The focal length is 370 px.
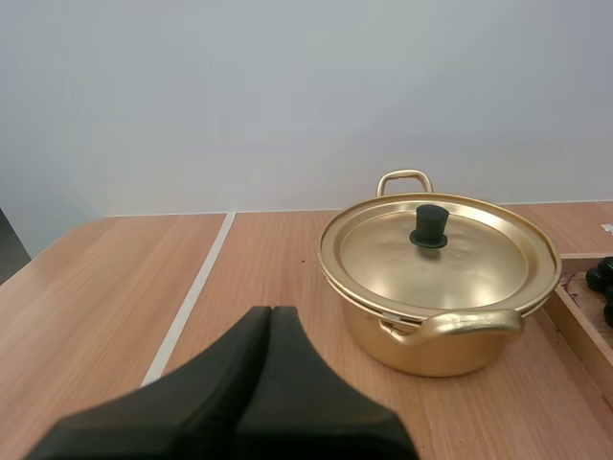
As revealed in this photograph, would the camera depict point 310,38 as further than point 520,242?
Yes

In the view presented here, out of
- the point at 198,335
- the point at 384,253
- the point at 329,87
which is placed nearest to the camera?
the point at 384,253

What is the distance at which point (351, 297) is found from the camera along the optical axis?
9.45 inches

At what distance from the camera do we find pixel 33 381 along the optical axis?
27.9cm

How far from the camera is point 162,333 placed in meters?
0.317

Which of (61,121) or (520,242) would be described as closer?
(520,242)

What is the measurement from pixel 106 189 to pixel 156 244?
0.128 metres

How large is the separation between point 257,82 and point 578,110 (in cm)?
36.5

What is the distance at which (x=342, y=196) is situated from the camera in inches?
19.28

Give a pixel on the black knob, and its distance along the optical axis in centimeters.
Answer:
[430, 225], 26.4 centimeters

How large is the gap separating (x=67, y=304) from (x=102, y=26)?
29.4 cm

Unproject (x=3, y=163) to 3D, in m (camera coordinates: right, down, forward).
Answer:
(-0.409, -0.087, 0.487)

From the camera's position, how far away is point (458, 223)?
307mm

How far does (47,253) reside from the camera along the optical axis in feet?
1.462

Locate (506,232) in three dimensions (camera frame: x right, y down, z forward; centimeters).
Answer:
(15.3, 0.3, 29.5)

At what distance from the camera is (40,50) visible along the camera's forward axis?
1.351ft

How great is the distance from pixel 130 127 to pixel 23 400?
1.022 feet

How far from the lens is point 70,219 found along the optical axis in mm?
530
